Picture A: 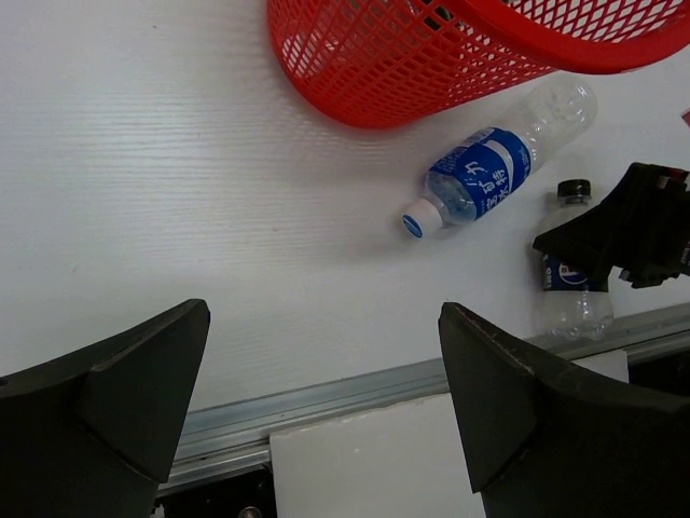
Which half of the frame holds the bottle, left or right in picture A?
right
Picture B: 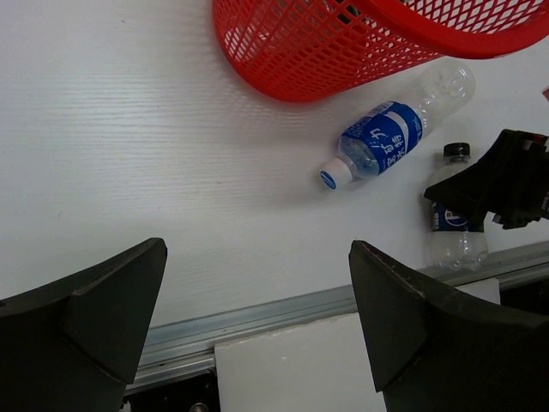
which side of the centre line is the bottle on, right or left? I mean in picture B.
right
